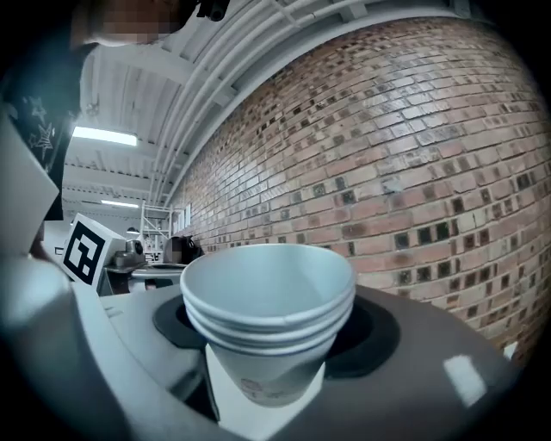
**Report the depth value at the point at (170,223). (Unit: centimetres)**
216.0 cm

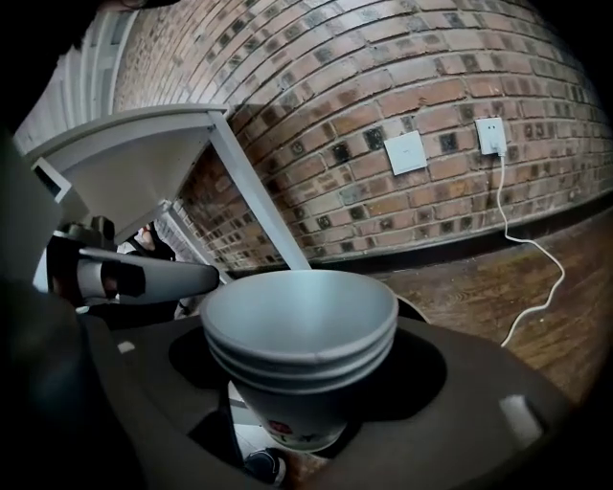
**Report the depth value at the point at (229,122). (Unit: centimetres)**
35.0 cm

